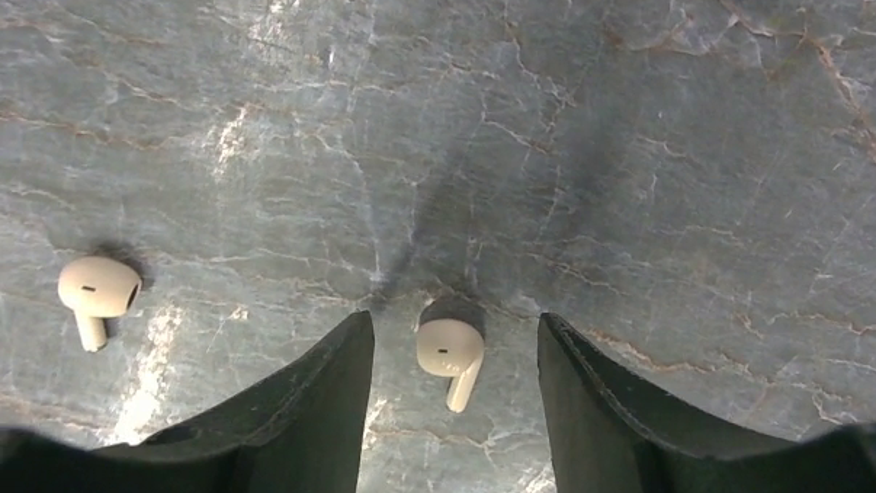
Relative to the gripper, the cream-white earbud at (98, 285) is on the left.
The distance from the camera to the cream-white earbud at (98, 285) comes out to 143 millimeters.
